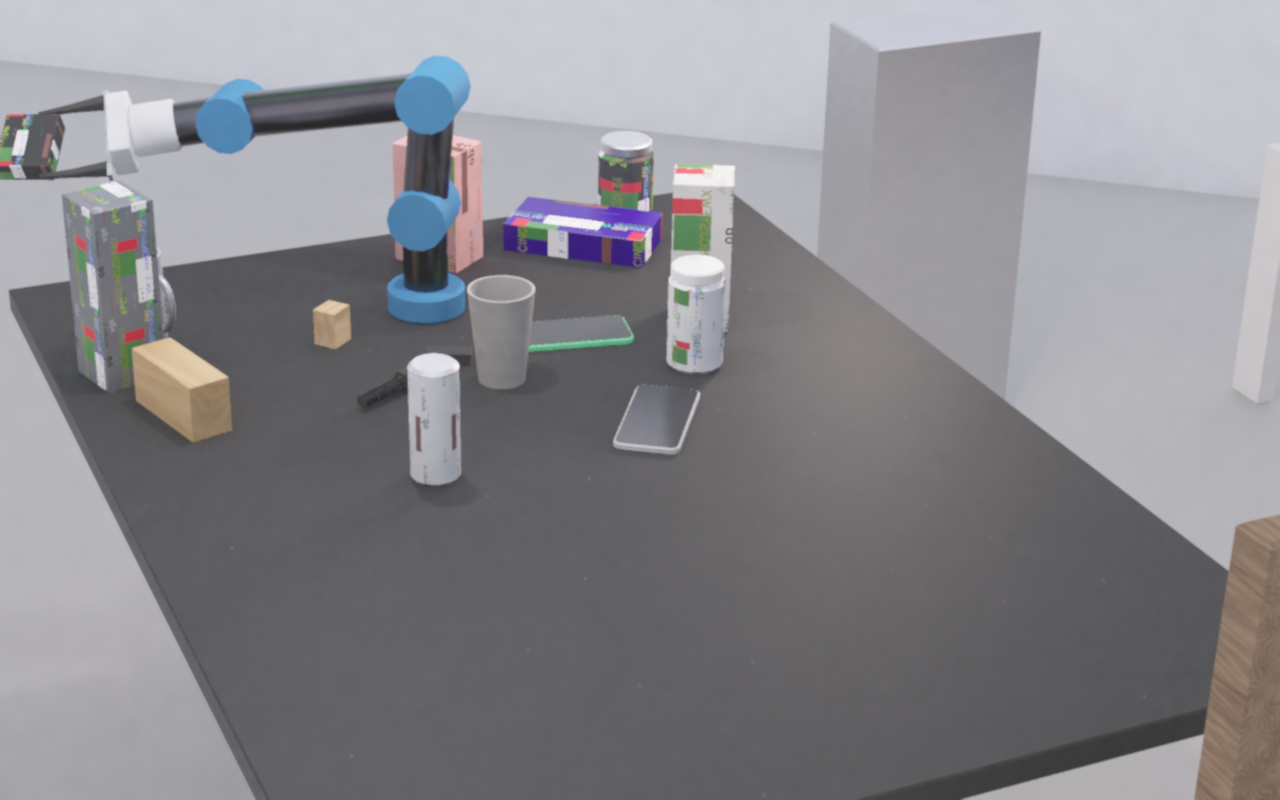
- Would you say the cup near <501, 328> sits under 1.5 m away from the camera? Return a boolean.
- false
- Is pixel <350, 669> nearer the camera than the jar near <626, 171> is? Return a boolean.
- true
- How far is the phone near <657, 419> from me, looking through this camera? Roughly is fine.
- 2.6 m
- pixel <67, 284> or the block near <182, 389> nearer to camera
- the block near <182, 389>
